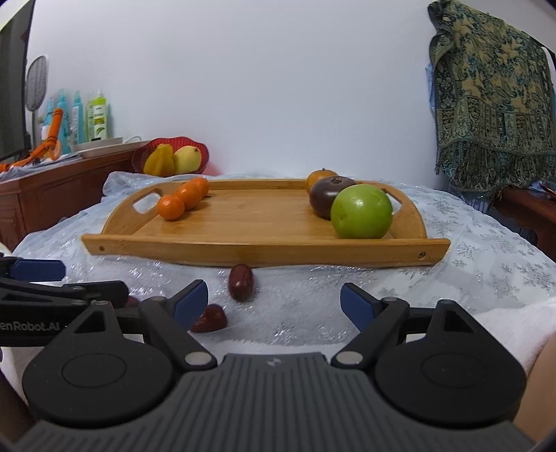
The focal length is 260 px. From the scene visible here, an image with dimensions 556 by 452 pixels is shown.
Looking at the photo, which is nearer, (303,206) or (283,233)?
(283,233)

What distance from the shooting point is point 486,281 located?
18.7cm

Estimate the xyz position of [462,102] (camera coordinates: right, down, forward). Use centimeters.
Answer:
(52.6, -33.9, 53.3)

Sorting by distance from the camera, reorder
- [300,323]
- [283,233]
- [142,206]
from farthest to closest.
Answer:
[142,206], [283,233], [300,323]

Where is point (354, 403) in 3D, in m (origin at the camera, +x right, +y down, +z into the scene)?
(0.016, 0.036, 0.041)

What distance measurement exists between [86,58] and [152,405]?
1.22 metres

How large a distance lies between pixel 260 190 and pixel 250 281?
0.888 feet

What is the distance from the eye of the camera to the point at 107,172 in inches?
21.53

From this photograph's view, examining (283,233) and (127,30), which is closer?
(283,233)

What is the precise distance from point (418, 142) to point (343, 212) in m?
0.66

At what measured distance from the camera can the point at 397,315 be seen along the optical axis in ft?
0.26

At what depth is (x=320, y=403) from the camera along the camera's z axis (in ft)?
0.14

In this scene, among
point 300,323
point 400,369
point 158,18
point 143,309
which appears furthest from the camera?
point 158,18

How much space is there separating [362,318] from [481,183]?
72.8cm

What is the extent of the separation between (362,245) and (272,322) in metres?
0.10

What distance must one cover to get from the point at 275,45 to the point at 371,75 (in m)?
0.30

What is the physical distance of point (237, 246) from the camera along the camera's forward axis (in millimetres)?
216

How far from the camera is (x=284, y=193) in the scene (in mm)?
429

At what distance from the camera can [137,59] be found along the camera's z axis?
2.262 ft

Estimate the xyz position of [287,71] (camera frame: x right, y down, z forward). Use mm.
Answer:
(36, -450, 677)

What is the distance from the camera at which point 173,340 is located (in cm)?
6.4

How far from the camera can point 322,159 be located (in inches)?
29.85

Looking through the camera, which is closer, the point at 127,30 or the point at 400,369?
the point at 400,369
